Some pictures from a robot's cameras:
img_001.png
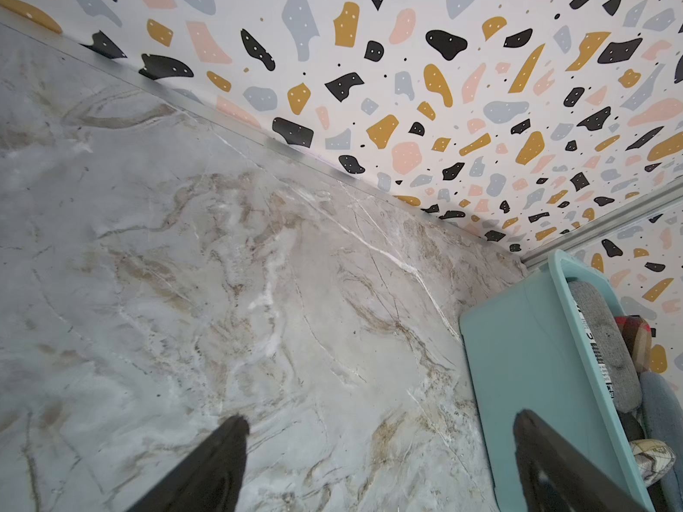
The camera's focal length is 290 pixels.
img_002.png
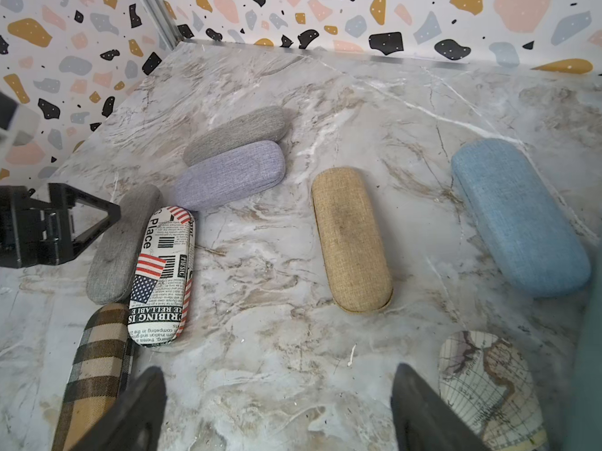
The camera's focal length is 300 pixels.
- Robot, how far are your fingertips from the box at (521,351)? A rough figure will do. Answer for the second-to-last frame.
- 33 cm
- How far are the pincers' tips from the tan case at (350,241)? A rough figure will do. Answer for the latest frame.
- 21 cm
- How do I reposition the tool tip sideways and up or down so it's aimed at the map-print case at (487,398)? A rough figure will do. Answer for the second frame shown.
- 14 cm right and 11 cm down
